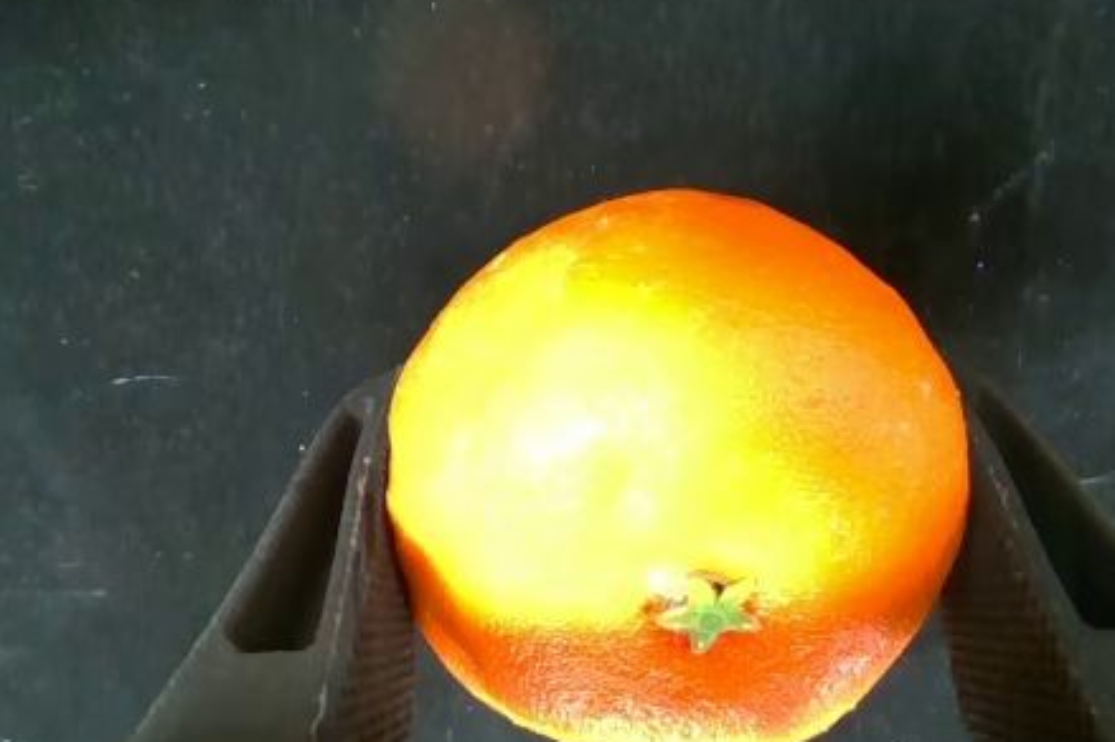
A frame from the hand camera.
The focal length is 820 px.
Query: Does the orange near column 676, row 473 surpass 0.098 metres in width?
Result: no
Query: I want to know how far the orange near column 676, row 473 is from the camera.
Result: 75 millimetres, roughly.
